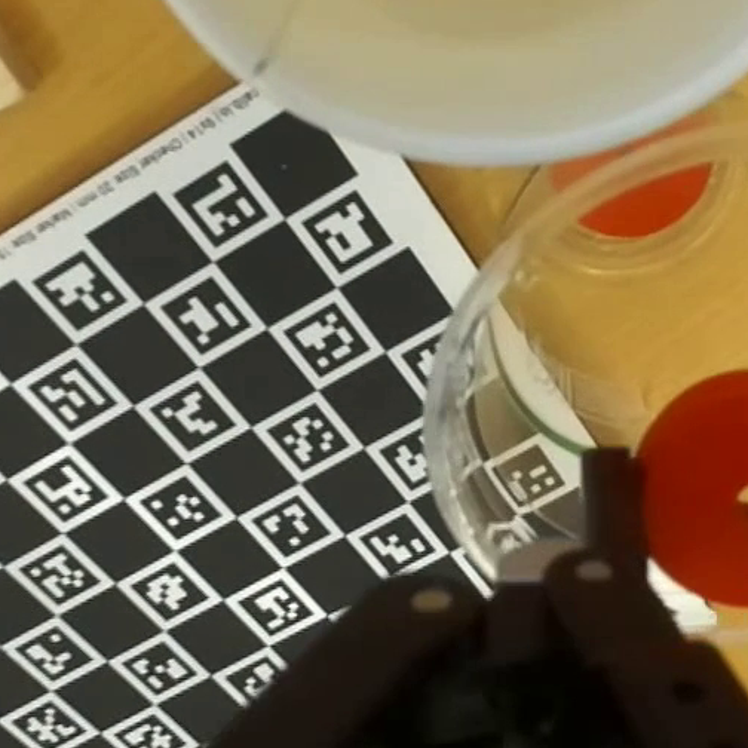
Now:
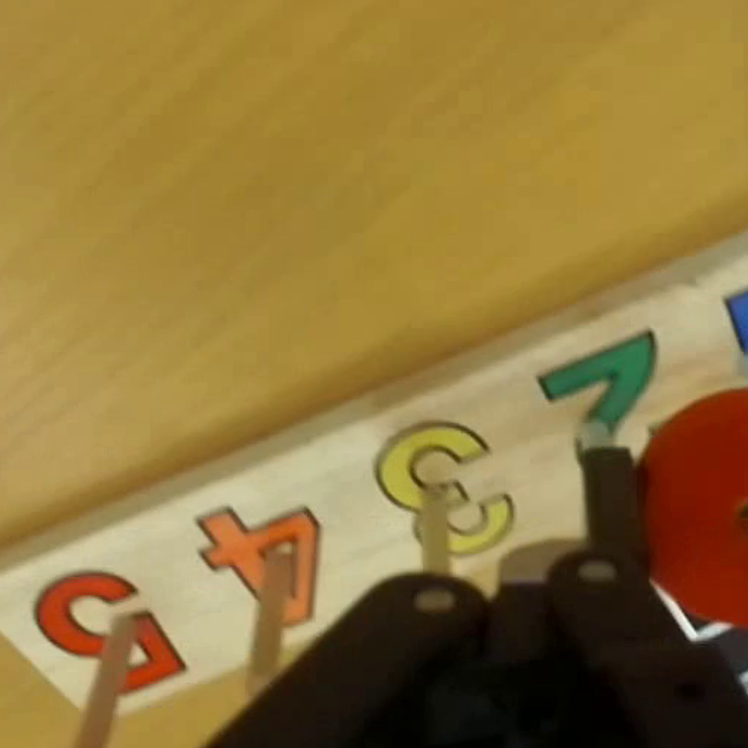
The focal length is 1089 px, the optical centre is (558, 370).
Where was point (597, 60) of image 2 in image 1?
out of view
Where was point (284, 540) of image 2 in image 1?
out of view
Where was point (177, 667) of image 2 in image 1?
out of view
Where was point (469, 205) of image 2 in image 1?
out of view
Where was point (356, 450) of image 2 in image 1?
out of view
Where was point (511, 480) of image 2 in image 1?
out of view
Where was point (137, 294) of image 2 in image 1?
out of view
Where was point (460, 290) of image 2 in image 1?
out of view
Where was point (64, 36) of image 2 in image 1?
out of view
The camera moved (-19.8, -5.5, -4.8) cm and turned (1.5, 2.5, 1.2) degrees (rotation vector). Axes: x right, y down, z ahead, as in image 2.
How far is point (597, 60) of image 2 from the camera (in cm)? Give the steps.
Same point in image 1: out of view, so can't triangulate
Depth ≈ 22.3 cm
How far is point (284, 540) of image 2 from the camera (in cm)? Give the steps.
Same point in image 1: out of view, so can't triangulate
Depth ≈ 25.9 cm
